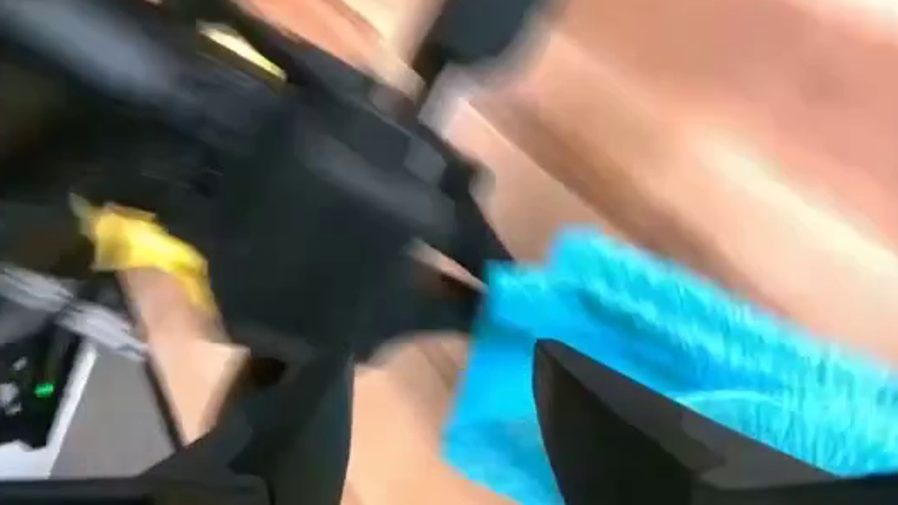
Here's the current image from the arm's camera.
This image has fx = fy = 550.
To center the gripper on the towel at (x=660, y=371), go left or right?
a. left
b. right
b.
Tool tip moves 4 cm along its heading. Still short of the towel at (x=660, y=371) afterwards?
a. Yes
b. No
a.
